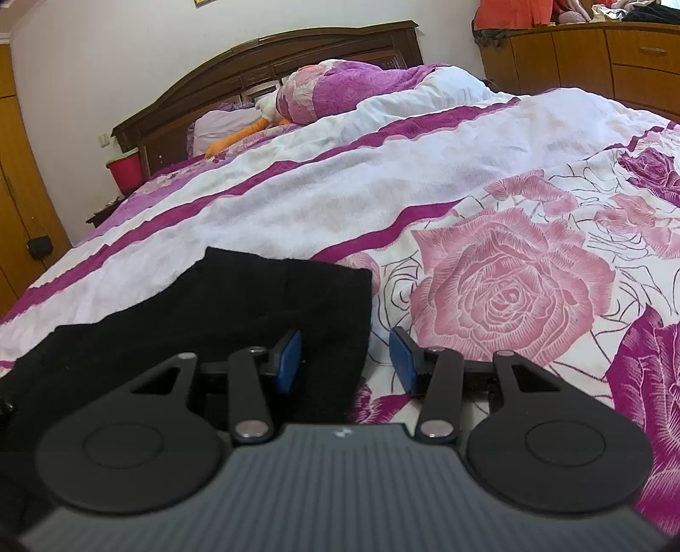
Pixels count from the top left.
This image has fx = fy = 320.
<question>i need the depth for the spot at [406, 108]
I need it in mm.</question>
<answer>Approximately 594 mm.</answer>
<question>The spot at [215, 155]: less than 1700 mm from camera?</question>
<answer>yep</answer>
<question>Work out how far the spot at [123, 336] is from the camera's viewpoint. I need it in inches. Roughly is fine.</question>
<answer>Roughly 7 in from the viewpoint.</answer>
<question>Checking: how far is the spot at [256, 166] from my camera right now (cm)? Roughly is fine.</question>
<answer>Roughly 56 cm.</answer>
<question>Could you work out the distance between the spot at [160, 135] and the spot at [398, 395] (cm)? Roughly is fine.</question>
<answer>Straight line: 214 cm.</answer>
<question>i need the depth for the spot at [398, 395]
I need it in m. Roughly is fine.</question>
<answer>Close to 0.11 m.</answer>
